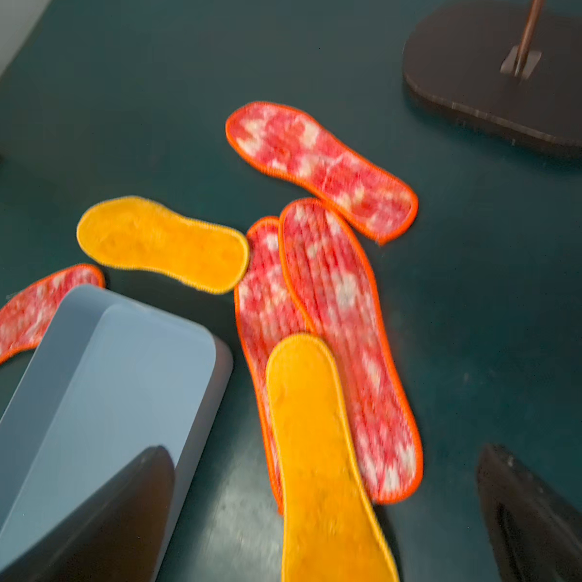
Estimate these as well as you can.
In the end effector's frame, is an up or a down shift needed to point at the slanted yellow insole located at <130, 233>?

down

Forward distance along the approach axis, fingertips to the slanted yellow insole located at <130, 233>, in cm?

29.1

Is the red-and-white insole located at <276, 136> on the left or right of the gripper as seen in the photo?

left

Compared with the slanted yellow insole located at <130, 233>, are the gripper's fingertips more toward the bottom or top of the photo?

bottom

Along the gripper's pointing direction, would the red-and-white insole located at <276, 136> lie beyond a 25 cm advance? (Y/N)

Y

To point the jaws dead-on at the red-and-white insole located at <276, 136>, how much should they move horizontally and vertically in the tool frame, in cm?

4.8 left / 6.2 up

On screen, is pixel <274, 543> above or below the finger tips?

below

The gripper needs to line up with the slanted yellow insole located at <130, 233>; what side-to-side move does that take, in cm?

21.4 left

